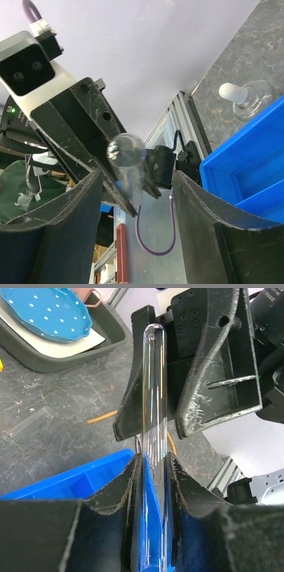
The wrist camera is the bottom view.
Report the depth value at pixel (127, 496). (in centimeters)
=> 8.4 centimeters.
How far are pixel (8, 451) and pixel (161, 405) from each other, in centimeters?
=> 32.5 centimeters.
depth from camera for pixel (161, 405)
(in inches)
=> 5.2 inches.
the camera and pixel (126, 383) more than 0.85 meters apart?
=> Nope.
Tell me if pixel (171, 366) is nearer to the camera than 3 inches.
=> Nope.
